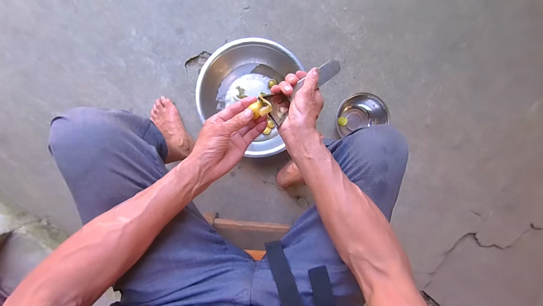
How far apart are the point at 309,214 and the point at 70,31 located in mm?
926

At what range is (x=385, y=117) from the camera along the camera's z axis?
2.572 feet

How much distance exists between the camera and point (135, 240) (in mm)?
303

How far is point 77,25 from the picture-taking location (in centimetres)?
73.0

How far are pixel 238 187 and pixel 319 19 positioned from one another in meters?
0.669

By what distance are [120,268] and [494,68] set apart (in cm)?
131.3

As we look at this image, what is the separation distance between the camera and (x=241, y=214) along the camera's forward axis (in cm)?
83.3

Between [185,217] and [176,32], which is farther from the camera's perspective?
[176,32]

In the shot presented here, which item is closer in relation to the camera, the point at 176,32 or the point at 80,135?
the point at 80,135

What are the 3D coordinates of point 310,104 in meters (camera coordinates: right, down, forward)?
(0.064, -0.081, 0.376)

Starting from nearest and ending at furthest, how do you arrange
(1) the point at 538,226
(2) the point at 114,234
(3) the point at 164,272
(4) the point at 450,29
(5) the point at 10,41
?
1. (2) the point at 114,234
2. (3) the point at 164,272
3. (5) the point at 10,41
4. (4) the point at 450,29
5. (1) the point at 538,226

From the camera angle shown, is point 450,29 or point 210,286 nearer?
point 210,286

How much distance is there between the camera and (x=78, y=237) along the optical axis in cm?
28.1

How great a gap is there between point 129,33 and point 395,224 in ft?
3.937

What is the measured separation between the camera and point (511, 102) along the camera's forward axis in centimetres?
92.1

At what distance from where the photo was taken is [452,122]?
893 millimetres

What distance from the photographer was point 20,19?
713 millimetres

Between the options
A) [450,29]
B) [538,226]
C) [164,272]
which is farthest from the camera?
[538,226]

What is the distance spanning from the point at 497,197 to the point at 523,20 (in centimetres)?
71.3

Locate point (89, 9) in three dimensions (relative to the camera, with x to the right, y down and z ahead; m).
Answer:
(-0.581, -0.458, 0.727)

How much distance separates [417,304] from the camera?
0.263 meters

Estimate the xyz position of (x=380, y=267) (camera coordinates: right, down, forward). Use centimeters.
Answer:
(14.9, 15.5, 31.0)

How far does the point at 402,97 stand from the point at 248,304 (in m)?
0.852
